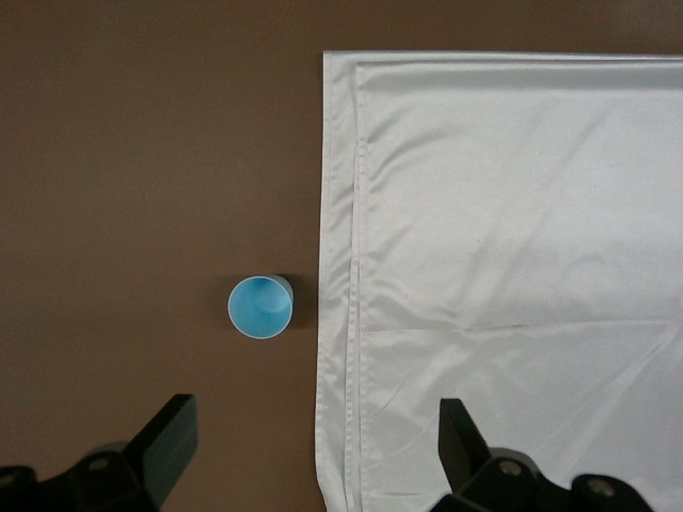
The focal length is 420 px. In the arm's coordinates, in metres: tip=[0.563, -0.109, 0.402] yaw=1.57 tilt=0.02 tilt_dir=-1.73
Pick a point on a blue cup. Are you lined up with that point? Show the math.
Blue cup: at (261, 301)
Where the gripper would land: (342, 280)
Error right in the image ≈ -0.112 m
Error up in the image ≈ -0.027 m
Image right, in the arm's axes = (cos(yaw), sin(yaw)) = (cos(1.57), sin(1.57)) = (0.001, 1.000)
Image up, in the arm's axes = (-sin(yaw), cos(yaw)) = (-1.000, 0.001)
Move = error right × image right + error up × image up = -0.112 × (0.001, 1.000) + (-0.027) × (-1.000, 0.001) = (0.027, -0.112) m
Target = tip + move = (0.563, -0.109) + (0.027, -0.112) = (0.590, -0.221) m
Distance to move = √(0.027² + (-0.112)²) = 0.115 m
Lined up (within 0.02 m)? 0.115 ≥ 0.02, so no
